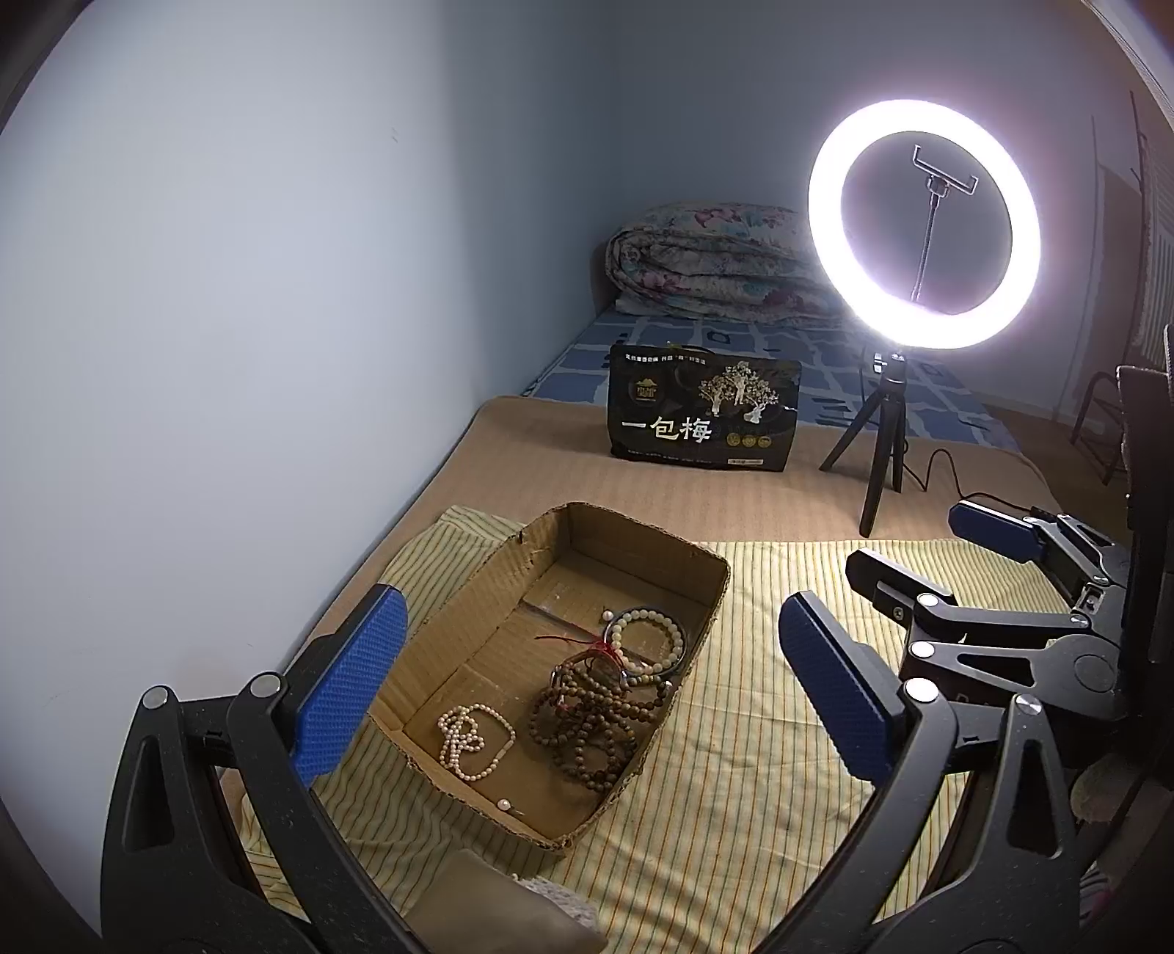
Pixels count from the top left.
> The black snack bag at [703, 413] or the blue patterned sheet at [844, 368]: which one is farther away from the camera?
The blue patterned sheet is farther.
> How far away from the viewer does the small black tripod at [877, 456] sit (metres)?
That's 0.428 metres.
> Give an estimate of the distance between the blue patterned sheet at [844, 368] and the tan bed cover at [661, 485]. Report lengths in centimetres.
63.3 centimetres or so.
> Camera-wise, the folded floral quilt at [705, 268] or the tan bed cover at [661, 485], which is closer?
The nearer one is the tan bed cover.
